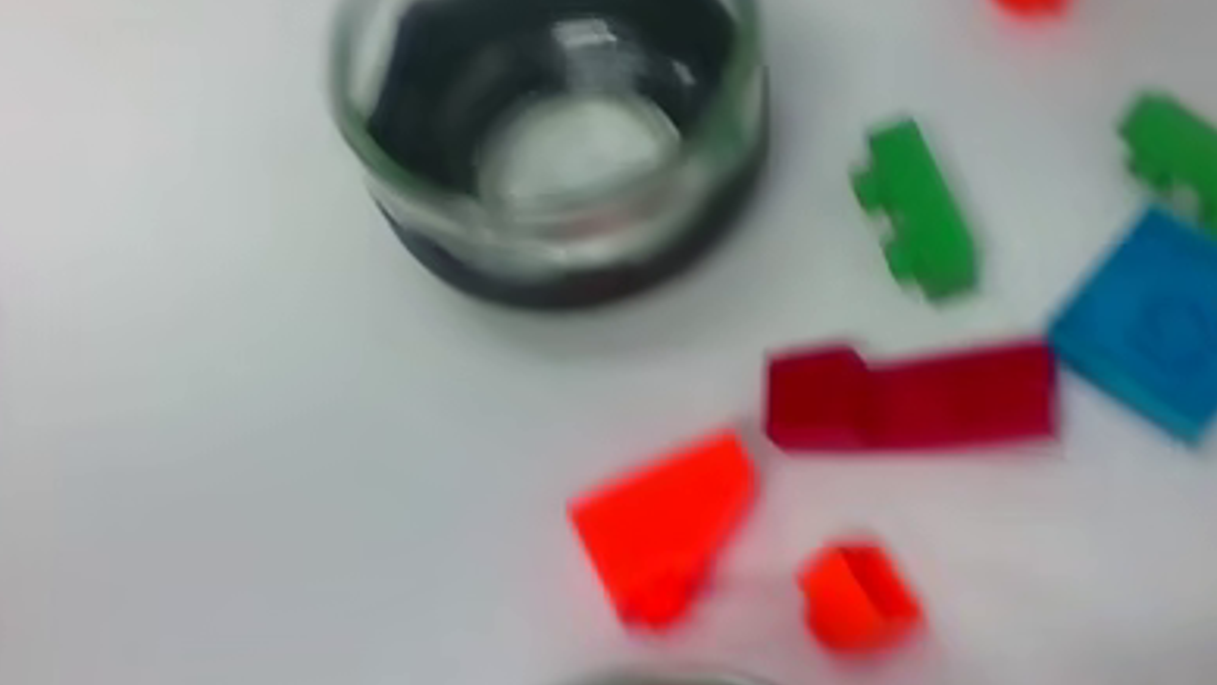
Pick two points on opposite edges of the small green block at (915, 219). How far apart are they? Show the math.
True span ≈ 3.3 cm
Edges: (874, 131), (951, 295)
Span in pixels = √((951 - 874)² + (295 - 131)²) = 181 px
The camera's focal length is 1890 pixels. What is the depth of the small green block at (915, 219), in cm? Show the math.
Distance from the camera = focal length · true span / span in pixels = 1890 · 3.3 / 181 = 34.5 cm
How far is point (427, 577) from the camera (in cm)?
33.3
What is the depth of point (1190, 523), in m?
0.318
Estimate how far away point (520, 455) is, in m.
0.341
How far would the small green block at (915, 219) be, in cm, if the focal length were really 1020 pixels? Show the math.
Distance from the camera = focal length · true span / span in pixels = 1020 · 3.3 / 181 = 18.6 cm
